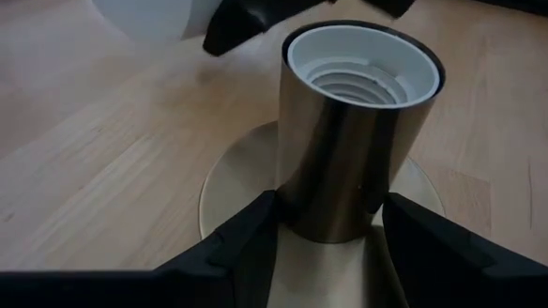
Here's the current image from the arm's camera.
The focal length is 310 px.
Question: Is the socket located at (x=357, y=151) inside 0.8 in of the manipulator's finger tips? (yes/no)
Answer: No

